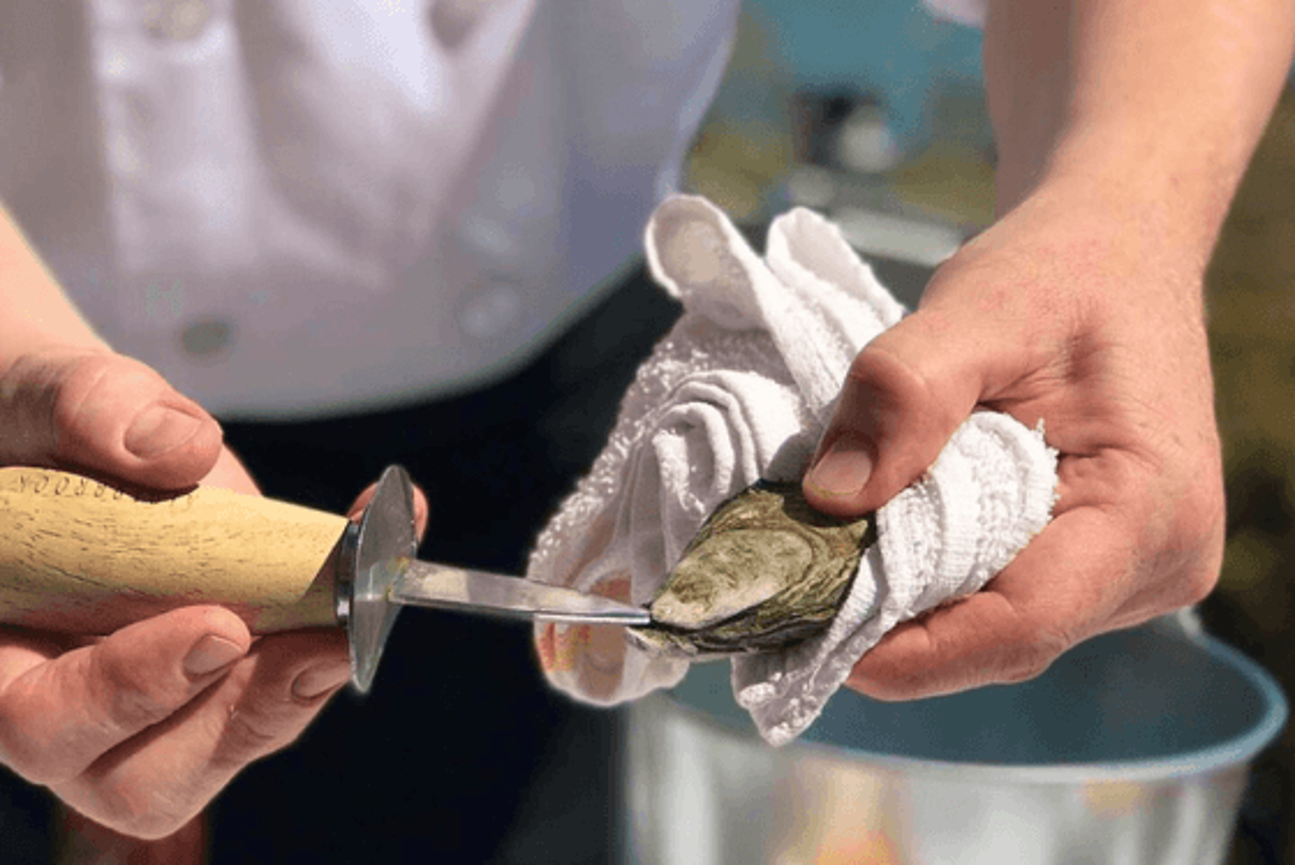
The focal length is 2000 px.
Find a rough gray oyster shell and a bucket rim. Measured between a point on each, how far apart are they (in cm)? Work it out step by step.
Rough gray oyster shell: at (757, 577), depth ≈ 50.8 cm
Bucket rim: at (1060, 773), depth ≈ 71.9 cm
Offset across the image ≈ 14.8 cm
Depth offset = 71.9 - 50.8 = 21.1 cm
Total distance = √(offset across the image² + depth offset²) = √(14.8² + 21.1²) = 25.8 cm
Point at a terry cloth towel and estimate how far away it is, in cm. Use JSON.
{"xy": [755, 433], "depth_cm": 54.6}
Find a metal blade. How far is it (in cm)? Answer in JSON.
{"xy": [505, 595], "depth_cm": 51.1}
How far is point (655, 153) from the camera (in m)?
0.780
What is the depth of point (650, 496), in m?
0.565
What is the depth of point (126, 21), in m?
0.672
